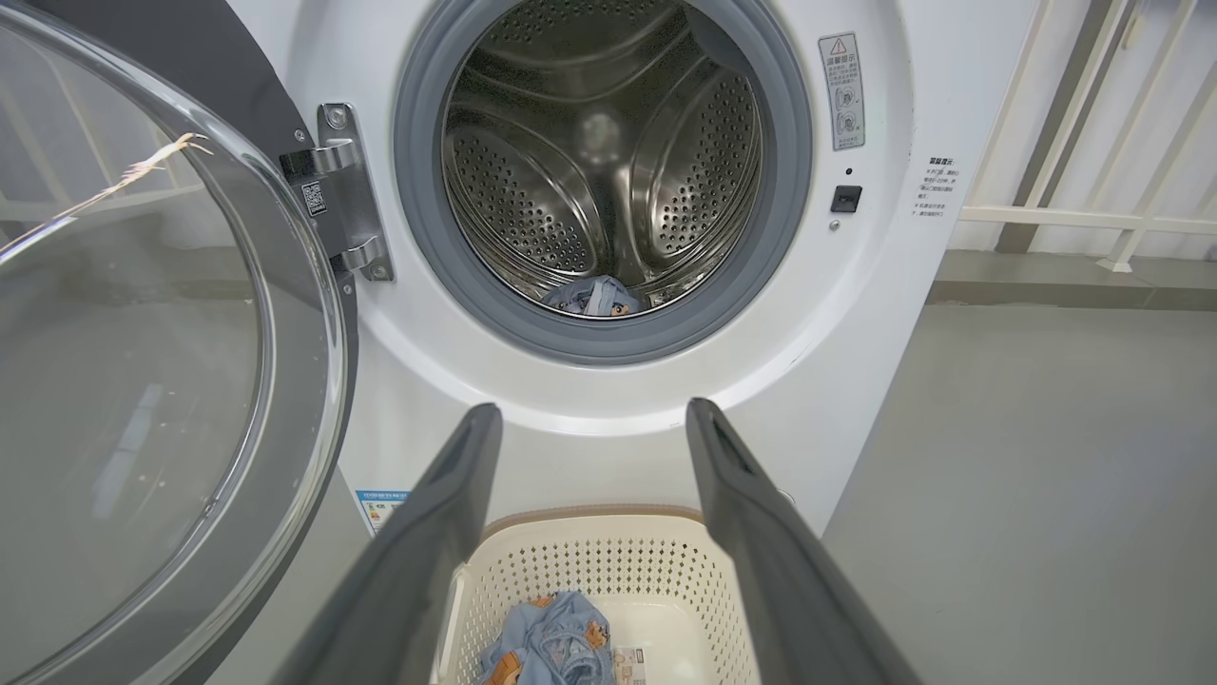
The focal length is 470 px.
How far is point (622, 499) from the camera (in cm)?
51.7
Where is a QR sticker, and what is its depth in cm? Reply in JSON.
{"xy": [315, 193], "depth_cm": 29.9}
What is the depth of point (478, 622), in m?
0.455
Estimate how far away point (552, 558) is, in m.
0.503
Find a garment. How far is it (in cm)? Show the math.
Pixel: (551, 650)
Endpoints: (499, 638), (608, 638)
Apparent span = 608 - 499 = 109 px
Real span: about 10.5 cm
Distance = focal length * real span / apparent span = 470 * 10.5 / 109 = 45.3 cm
